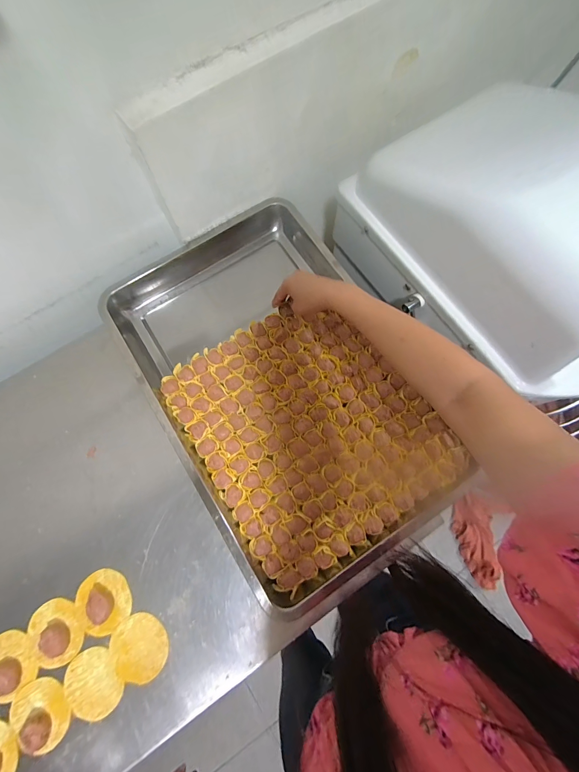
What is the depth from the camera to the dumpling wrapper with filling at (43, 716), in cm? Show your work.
Opposite edges: (41, 677), (41, 755)
True span across the line of sight ≈ 10.6 cm
Span in pixels = 755 - 677 = 78 px
Focal length ≈ 320 px
Depth = focal length * true span / span in pixels = 320 * 10.6 / 78 = 43.5 cm
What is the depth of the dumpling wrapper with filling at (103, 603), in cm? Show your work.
Opposite edges: (103, 568), (102, 638)
True span across the line of sight ≈ 10.1 cm
Span in pixels = sqrt((103 - 102)^2 + (638 - 568)^2) = 70 px
Depth = focal length * true span / span in pixels = 320 * 10.1 / 70 = 46.2 cm
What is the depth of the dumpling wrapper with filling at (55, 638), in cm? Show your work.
Opposite edges: (44, 603), (67, 664)
True span across the line of sight ≈ 9.1 cm
Span in pixels = sqrt((67 - 44)^2 + (664 - 603)^2) = 65 px
Depth = focal length * true span / span in pixels = 320 * 9.1 / 65 = 44.8 cm
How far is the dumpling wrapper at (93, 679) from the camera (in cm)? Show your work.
Opposite edges: (93, 646), (93, 722)
True span across the line of sight ≈ 10.6 cm
Span in pixels = 722 - 646 = 76 px
Depth = focal length * true span / span in pixels = 320 * 10.6 / 76 = 44.6 cm
